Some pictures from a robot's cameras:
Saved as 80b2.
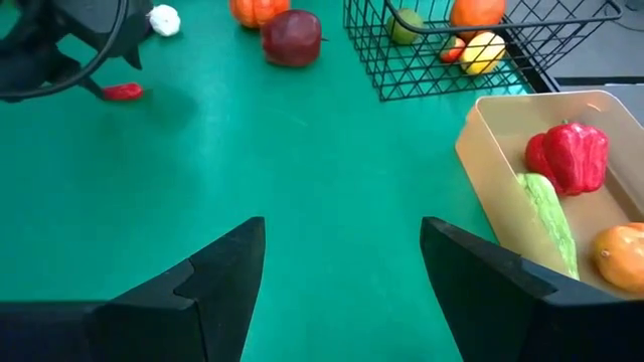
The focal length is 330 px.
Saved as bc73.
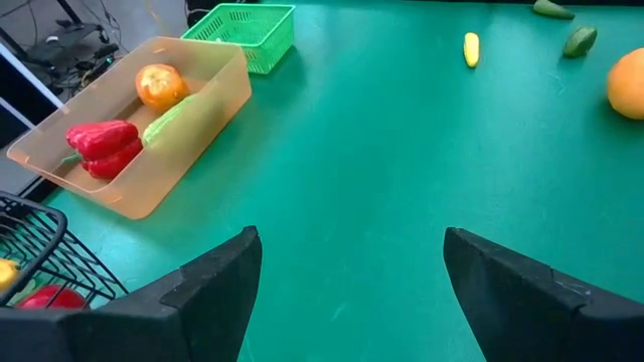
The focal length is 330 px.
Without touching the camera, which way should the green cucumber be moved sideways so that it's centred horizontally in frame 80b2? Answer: Left
